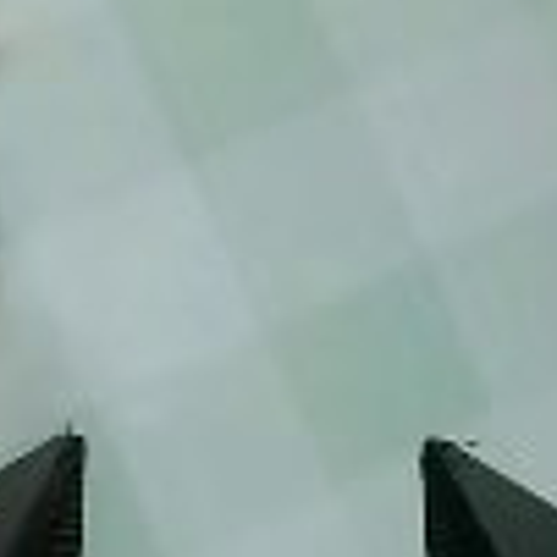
[request] Can you tell how far the spot at (223,284) is from the camera (centimeters)? Reply in plain English.
[reply] The depth of the spot at (223,284) is 28.3 cm.
[request] The spot at (466,416) and the spot at (74,234): distance (centimeters)? Reply in plain English.
[reply] In the real scene, the spot at (466,416) and the spot at (74,234) are separated by 9.3 cm, point to point.
[request] Find out if the spot at (250,212) is farther than 40 cm from the camera
(Y/N)
[reply] N
[request] depth of the spot at (548,217)
Give it in centimeters. Reply in plain English.
[reply] In this image, the depth of the spot at (548,217) is roughly 28.6 cm.
[request] how about the spot at (466,416), is it farther than 10 cm from the camera
(Y/N)
[reply] Y
[request] Checking: how far is the spot at (493,41) from my camera right now (centimeters)? Reply in plain English.
[reply] The estimated depth of the spot at (493,41) from the camera is 28.1 cm.
[request] Need depth of the spot at (432,151) from the camera. Give it in centimeters. Reply in plain English.
[reply] Along the camera's viewing axis, the spot at (432,151) is 28.3 cm out.
[request] Tell me if the spot at (74,234) is nearer to the camera than 10 cm. (Y/N)
[reply] N
